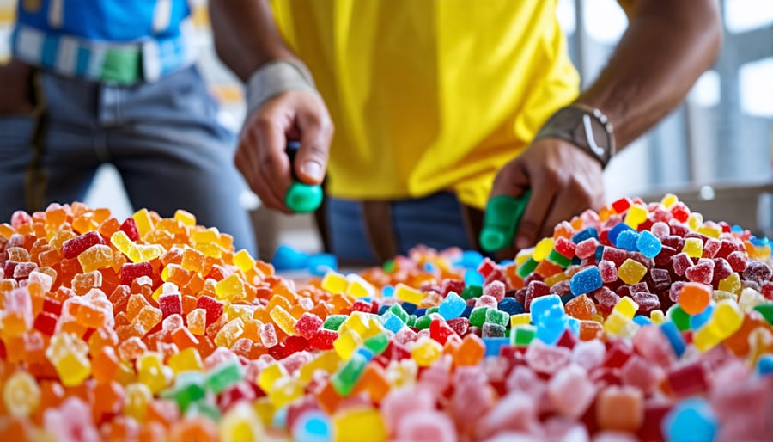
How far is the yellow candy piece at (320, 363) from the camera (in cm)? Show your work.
Edge pixels: (300, 379), (339, 355)
Actual size ~ 2.1 cm
Size in pixels = sqrt((339 - 300)**2 + (379 - 355)**2) = 46 px
Focal length ~ 660 px
Depth = focal length * actual size / size in pixels = 660 * 2.1 / 46 = 30.1 cm
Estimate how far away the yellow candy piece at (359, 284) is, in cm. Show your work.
Edge pixels: (346, 289), (376, 289)
Actual size ~ 2.4 cm
Size in pixels = 376 - 346 = 30 px
Depth = focal length * actual size / size in pixels = 660 * 2.4 / 30 = 52.8 cm
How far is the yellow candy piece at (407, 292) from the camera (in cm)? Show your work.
Edge pixels: (395, 288), (423, 299)
Actual size ~ 2.3 cm
Size in pixels = sqrt((423 - 395)**2 + (299 - 288)**2) = 30 px
Depth = focal length * actual size / size in pixels = 660 * 2.3 / 30 = 50.6 cm
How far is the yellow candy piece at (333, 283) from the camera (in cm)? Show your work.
Edge pixels: (322, 278), (347, 287)
Actual size ~ 2.3 cm
Size in pixels = sqrt((347 - 322)**2 + (287 - 278)**2) = 27 px
Depth = focal length * actual size / size in pixels = 660 * 2.3 / 27 = 56.2 cm
